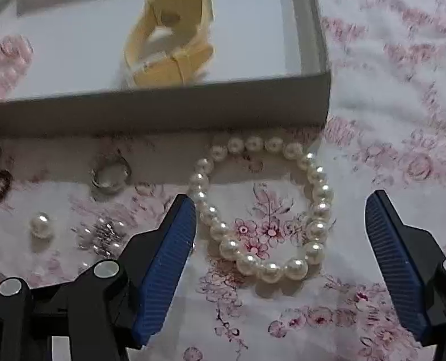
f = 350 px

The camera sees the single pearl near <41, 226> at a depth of sixteen centimetres.
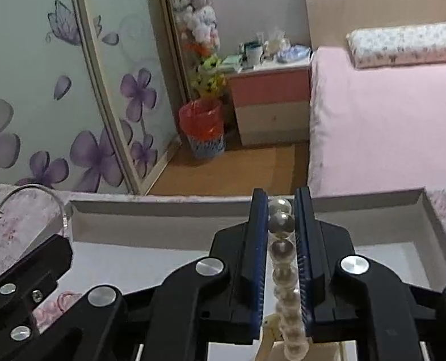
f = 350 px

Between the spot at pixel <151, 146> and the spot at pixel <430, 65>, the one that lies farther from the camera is the spot at pixel <151, 146>.
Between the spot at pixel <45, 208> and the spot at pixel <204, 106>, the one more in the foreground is the spot at pixel <45, 208>.
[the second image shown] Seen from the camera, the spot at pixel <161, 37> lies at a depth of two hundred two centimetres.
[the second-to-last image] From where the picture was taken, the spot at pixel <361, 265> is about thirteen centimetres away.
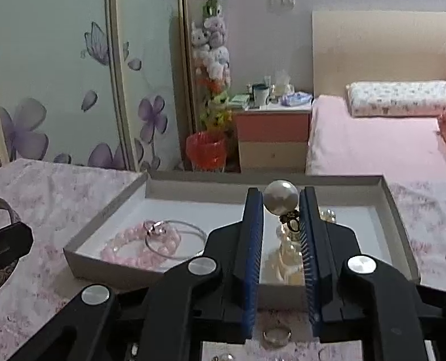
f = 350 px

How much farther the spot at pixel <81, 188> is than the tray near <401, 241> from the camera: twenty-three centimetres.
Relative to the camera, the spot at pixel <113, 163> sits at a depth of one hundred sixty-nine centimetres.
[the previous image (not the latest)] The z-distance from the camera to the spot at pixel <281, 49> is one hundred eighty-seven centimetres.
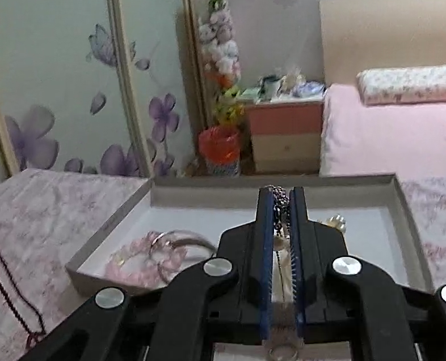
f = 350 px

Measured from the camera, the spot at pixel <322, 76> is two hundred fifteen centimetres away.
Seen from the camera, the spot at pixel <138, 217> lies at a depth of forty-five centimetres.
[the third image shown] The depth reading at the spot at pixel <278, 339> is twenty-five centimetres.
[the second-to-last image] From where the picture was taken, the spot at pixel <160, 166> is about two hundred fourteen centimetres away.
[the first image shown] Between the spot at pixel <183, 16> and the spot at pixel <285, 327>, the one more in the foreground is the spot at pixel <285, 327>.
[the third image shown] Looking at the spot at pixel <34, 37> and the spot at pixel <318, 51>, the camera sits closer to the spot at pixel <34, 37>.
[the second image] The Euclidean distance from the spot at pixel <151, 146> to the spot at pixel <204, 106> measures forty centimetres.
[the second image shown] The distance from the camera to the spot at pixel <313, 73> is one hundred sixty-six centimetres.
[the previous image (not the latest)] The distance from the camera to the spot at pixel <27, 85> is one hundred nine centimetres.
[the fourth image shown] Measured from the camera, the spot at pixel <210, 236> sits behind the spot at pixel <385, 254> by nine centimetres.
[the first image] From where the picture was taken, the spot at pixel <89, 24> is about twenty-eight centimetres away.
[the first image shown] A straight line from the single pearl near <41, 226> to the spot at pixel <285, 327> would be twelve centimetres long.
